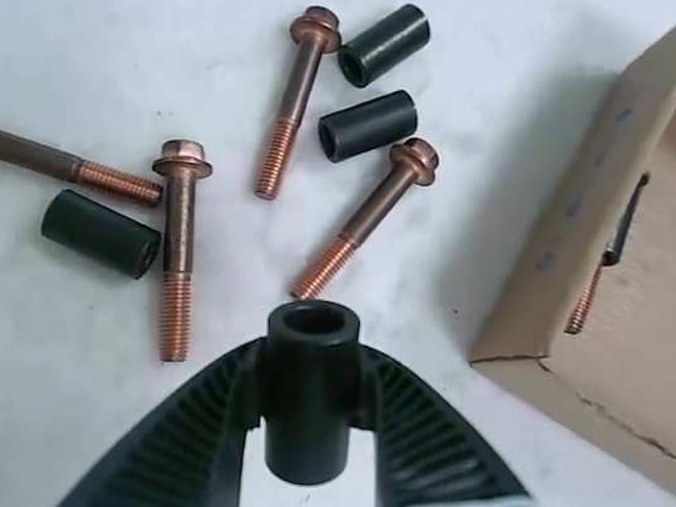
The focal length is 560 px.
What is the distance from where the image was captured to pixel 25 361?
186mm

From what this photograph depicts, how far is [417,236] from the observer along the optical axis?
8.59 inches

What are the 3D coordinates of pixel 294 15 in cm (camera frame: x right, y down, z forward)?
(-1.8, -9.7, 23.3)

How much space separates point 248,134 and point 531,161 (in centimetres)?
11.6

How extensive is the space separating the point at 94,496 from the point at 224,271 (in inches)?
4.92

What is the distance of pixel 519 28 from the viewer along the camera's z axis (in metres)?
0.248

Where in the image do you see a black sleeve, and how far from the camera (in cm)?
(313,422), 12.1 cm

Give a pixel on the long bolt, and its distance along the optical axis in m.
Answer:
(43,157), 0.192 m

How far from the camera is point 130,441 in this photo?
0.096 meters

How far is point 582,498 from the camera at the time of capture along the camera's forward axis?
20.6cm

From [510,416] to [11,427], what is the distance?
171mm

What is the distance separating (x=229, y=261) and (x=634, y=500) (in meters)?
0.174

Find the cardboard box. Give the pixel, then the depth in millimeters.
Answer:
(549, 259), 198 millimeters

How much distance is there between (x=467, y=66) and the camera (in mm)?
240

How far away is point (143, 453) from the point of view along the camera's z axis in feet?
0.303

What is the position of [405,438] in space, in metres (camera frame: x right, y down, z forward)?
(0.012, 0.032, 0.097)

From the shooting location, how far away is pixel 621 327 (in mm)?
220
